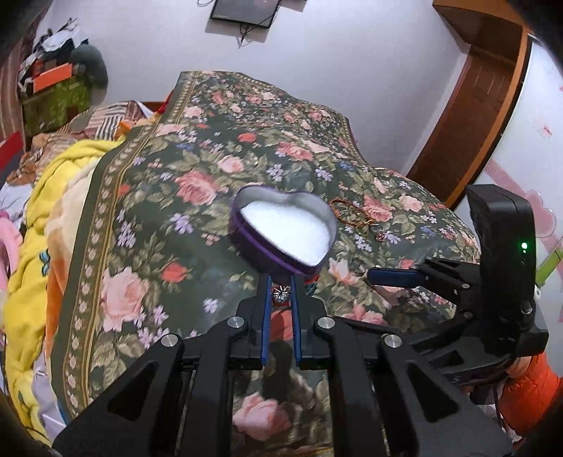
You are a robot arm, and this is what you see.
The camera depth at pixel column 223, row 164 is twenty-seven centimetres.
Pixel column 384, row 165 sits two hundred eleven centimetres from the camera.
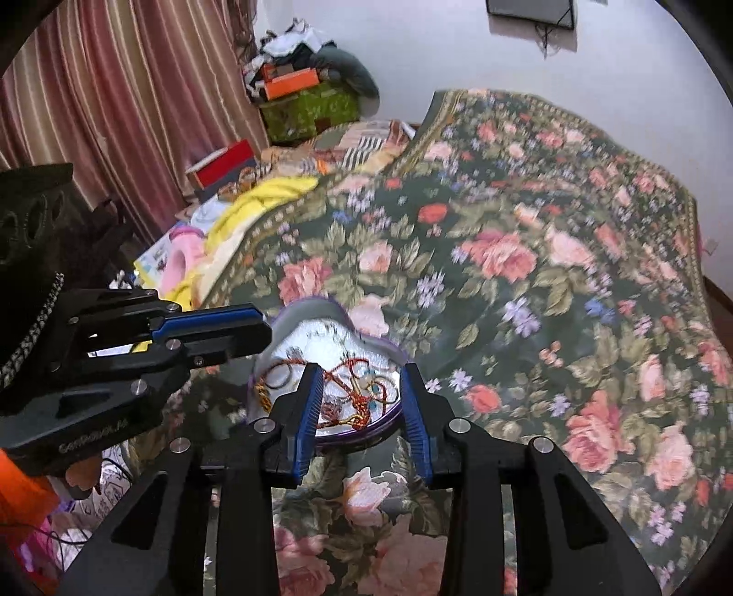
The camera depth at pixel column 321, row 454 is sixteen centimetres.
Pixel column 215, row 87 sits one hundred eighteen centimetres from the camera.
